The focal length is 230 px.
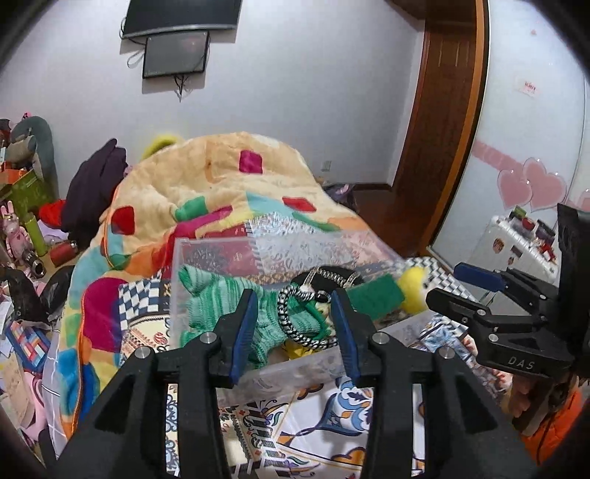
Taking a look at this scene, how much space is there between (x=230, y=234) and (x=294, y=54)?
4.934ft

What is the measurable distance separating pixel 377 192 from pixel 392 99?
0.990 m

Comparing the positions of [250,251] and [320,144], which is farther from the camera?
[320,144]

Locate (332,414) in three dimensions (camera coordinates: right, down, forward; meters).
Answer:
(0.033, 0.156, 0.153)

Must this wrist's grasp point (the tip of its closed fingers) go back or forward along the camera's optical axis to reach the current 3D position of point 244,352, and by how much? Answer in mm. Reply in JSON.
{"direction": "back", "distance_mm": 47}

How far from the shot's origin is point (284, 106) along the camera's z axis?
1418 mm

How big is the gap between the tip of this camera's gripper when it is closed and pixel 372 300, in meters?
0.084

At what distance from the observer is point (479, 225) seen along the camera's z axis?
37.55 inches

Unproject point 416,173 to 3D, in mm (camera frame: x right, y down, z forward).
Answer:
(1182, -625, 1922)

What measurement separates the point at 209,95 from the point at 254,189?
3.393ft

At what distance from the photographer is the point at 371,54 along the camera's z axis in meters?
1.350

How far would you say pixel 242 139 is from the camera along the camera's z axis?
0.744 meters

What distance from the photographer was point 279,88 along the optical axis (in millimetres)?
1323

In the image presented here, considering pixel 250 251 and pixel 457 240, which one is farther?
pixel 457 240

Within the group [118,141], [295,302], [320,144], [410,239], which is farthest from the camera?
[320,144]

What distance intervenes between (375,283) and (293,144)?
64.43 inches

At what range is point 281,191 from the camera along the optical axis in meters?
0.698

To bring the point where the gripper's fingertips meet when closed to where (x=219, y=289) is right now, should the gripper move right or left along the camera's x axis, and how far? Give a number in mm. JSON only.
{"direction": "left", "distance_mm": 49}

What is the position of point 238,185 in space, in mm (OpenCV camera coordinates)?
(-164, -149, 620)

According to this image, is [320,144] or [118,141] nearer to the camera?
[118,141]

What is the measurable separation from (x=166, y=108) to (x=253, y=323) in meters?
1.525

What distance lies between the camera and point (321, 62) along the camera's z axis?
1.288 metres

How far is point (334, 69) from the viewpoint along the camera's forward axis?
1.355 m

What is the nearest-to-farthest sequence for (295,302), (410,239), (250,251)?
(295,302)
(250,251)
(410,239)

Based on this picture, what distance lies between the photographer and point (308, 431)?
137 mm

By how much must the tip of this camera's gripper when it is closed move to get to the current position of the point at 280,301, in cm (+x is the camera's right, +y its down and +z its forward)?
(-1.0, 0.8, 1.8)

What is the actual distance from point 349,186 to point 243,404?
1.554 metres
